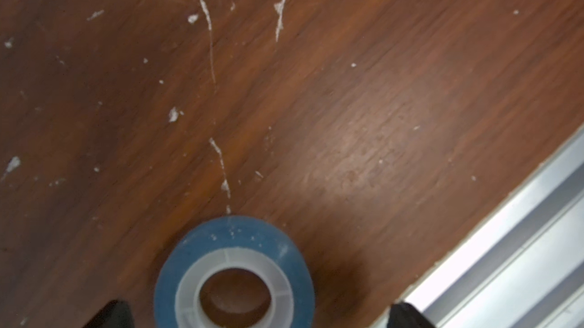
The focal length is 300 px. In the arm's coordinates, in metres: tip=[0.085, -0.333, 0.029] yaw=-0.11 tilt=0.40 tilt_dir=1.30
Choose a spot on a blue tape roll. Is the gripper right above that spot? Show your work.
Blue tape roll: at (233, 296)
Spot straight below the gripper: (259, 282)
Gap right in the image ≈ -0.010 m
Gap up in the image ≈ -0.005 m
Image right, in the arm's axes = (cos(yaw), sin(yaw)) = (cos(-0.11), sin(-0.11)) = (0.994, -0.110)
Image up, in the arm's axes = (-sin(yaw), cos(yaw)) = (0.110, 0.994)
Move = gap right × image right + gap up × image up = -0.010 × (0.994, -0.110) + (-0.005) × (0.110, 0.994) = (-0.010, -0.004) m
New position = tip + move = (0.085, -0.333) + (-0.010, -0.004) = (0.075, -0.337) m
Distance to move = √((-0.010)² + (-0.004)²) = 0.011 m
Lined up (within 0.02 m)? 0.011 < 0.02, so yes
